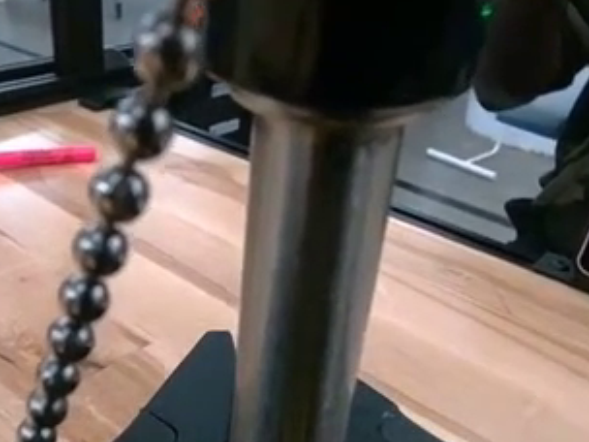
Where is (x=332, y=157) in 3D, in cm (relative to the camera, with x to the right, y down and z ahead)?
(0.3, -0.5, 5.2)

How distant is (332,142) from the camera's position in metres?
0.052

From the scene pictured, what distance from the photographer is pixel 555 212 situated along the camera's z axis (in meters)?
0.356

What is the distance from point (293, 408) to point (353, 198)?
0.021m

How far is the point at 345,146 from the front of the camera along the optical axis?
0.171ft

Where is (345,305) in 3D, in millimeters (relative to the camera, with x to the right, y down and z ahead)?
(4, 8, 58)

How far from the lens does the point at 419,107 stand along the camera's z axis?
2.03 inches

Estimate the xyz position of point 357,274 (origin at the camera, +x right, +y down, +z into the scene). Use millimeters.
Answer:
(5, 5, 57)

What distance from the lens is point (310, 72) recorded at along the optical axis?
49 millimetres

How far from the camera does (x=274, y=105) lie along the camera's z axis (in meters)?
0.051

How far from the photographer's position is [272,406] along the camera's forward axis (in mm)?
60

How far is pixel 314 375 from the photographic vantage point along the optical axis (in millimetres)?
59

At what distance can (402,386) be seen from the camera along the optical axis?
10.75 inches
